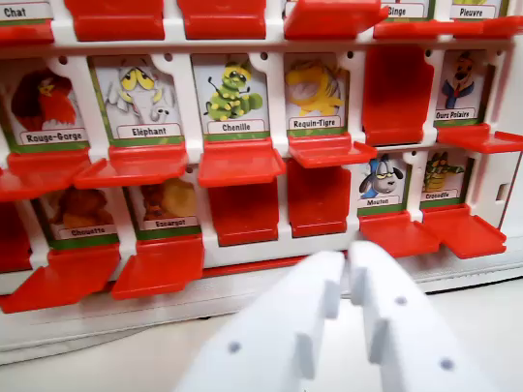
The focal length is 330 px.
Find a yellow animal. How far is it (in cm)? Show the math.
Location: (314, 91)
Edges: (287, 93), (338, 84)
Apparent size = sqrt((338 - 287)^2 + (93 - 84)^2) = 52 px
True size ≈ 2.1 cm
Depth = focal length * true size / apparent size = 330 * 2.1 / 52 = 13.3 cm
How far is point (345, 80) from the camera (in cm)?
13.4
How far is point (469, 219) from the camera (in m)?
0.16
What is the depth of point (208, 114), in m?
0.13
